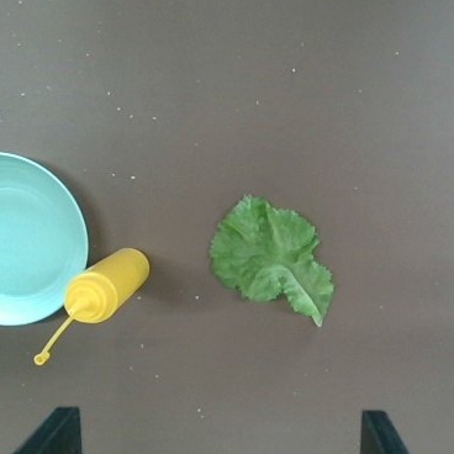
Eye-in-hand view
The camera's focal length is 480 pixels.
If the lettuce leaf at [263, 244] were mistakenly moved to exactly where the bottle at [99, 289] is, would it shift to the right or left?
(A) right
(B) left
B
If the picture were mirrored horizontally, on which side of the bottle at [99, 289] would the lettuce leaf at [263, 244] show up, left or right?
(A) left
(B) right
A
